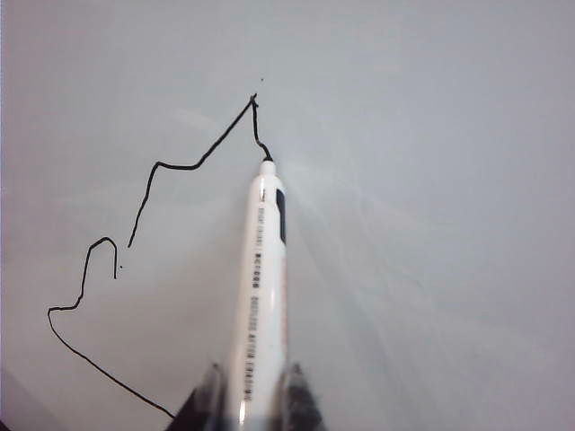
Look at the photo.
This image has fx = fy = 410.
Input: Which one's further back, point (488, 411) or the pen near (263, 286)?
Output: Point (488, 411) is further away.
Input: Which one's further back, point (428, 57) or point (143, 294)?
Output: Point (143, 294) is further away.
Input: Which one's further back, point (39, 215) or point (430, 62)?
Output: Point (39, 215) is further away.
Input: Which one's further back, point (143, 407) or point (480, 185)?
Output: Point (143, 407) is further away.
Input: Find the distance between point (480, 185) and the pen near (263, 286).
Output: Roughly 8.4 cm in a straight line.
Input: Based on this photo, what's the distance between point (488, 411) and point (143, 294)?
Output: I get 19.0 cm.
